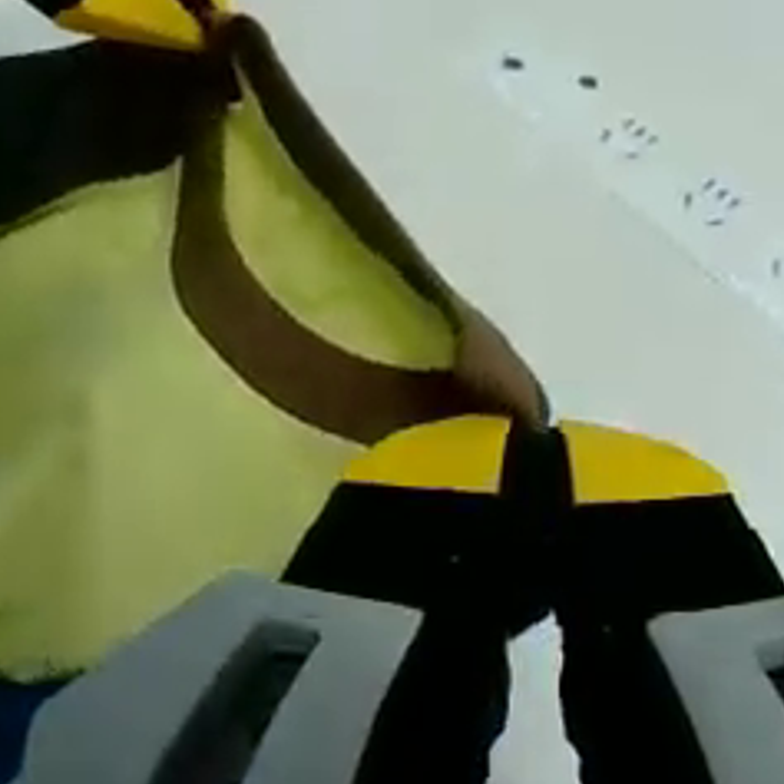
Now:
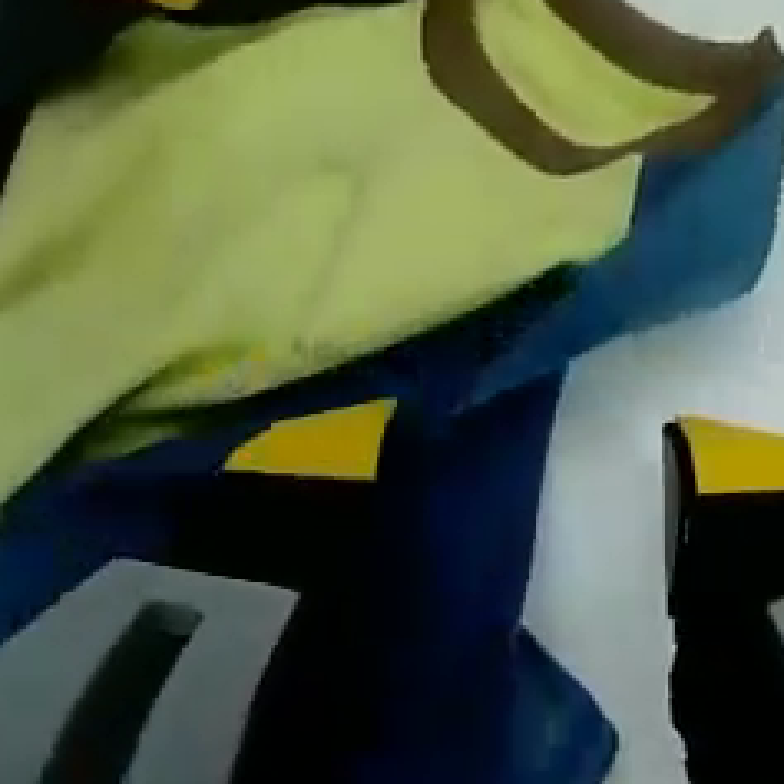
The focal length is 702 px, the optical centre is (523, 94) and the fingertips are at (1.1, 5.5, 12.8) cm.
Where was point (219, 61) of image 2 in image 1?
out of view
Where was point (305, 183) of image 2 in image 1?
[67, 426]
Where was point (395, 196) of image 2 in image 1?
[150, 456]
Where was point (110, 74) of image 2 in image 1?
out of view
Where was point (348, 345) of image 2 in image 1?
[106, 625]
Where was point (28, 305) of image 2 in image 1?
out of view
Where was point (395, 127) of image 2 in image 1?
[153, 368]
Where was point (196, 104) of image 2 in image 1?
out of view
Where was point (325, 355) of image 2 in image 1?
[86, 634]
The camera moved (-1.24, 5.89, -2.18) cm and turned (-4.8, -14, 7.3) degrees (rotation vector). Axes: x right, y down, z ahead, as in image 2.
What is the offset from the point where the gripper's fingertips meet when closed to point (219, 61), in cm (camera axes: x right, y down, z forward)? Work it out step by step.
In image 1: out of view, so can't triangulate
Depth by eye ≈ 20.4 cm
Right of the camera ≈ -9.5 cm
Down from the camera ≈ -1.0 cm
Offset = (right, down, depth) - fingertips = (-9.5, -1.0, 20.4) - (1.1, 5.5, 12.8) = (-10.6, -6.5, 7.6) cm
Between the fingers? no
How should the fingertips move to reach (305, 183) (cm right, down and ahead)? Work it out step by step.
In image 1: (67, 426)
Lens distortion: too large to triangulate
Depth by eye ≈ 17.2 cm
Right of the camera ≈ -5.5 cm
Down from the camera ≈ 2.3 cm
Offset = (right, down, depth) - fingertips = (-5.5, 2.3, 17.2) - (1.1, 5.5, 12.8) = (-6.6, -3.2, 4.4) cm
Between the fingers? no
